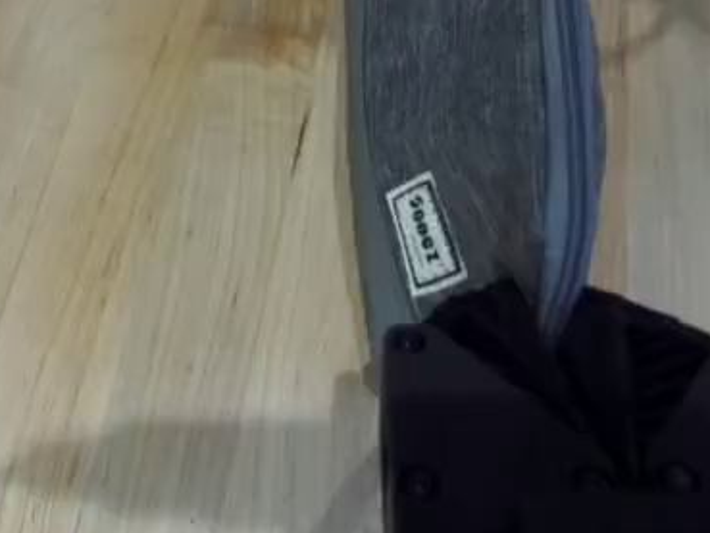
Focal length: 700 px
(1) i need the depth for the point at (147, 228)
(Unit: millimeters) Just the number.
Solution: 267
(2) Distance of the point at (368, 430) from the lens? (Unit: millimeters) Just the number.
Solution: 248
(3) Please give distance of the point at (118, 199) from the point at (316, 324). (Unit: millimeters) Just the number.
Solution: 91
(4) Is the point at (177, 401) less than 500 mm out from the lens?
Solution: Yes
